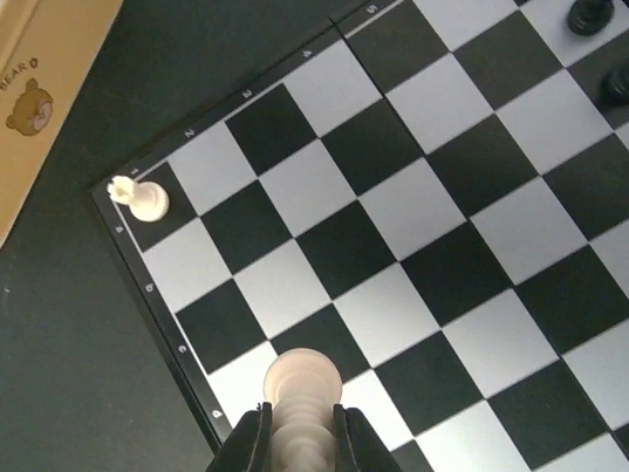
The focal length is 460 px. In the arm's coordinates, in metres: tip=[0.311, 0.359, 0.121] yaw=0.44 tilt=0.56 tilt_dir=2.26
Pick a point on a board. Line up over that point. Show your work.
Board: at (424, 204)
Where the gripper would land: (301, 432)
Offset right in the picture ≈ 0.036 m
Offset up in the picture ≈ 0.069 m
Picture right, in the arm's axes = (cos(yaw), sin(yaw)) = (cos(0.44), sin(0.44)) = (0.905, 0.426)
Picture up, in the arm's axes = (-sin(yaw), cos(yaw)) = (-0.426, 0.905)
Move = offset right · picture right + offset up · picture up = 0.036 · (0.905, 0.426) + 0.069 · (-0.426, 0.905) = (0.003, 0.078) m
Target = tip + move = (0.311, 0.359) + (0.003, 0.078) = (0.314, 0.437) m
Length of the move = √(0.003² + 0.078²) = 0.078 m
Lined up already (within 0.02 m)? 0.078 ≥ 0.02, so no
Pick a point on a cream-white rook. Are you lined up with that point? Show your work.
Cream-white rook: at (148, 202)
Where the gripper would land: (301, 432)
Offset right in the picture ≈ -0.080 m
Offset up in the picture ≈ 0.073 m
Picture right, in the arm's axes = (cos(yaw), sin(yaw)) = (cos(0.44), sin(0.44)) = (0.905, 0.426)
Picture up, in the arm's axes = (-sin(yaw), cos(yaw)) = (-0.426, 0.905)
Move = offset right · picture right + offset up · picture up = -0.080 · (0.905, 0.426) + 0.073 · (-0.426, 0.905) = (-0.103, 0.032) m
Target = tip + move = (0.311, 0.359) + (-0.103, 0.032) = (0.208, 0.391) m
Length of the move = √((-0.103)² + 0.032²) = 0.108 m
Lined up (within 0.02 m)? 0.108 ≥ 0.02, so no
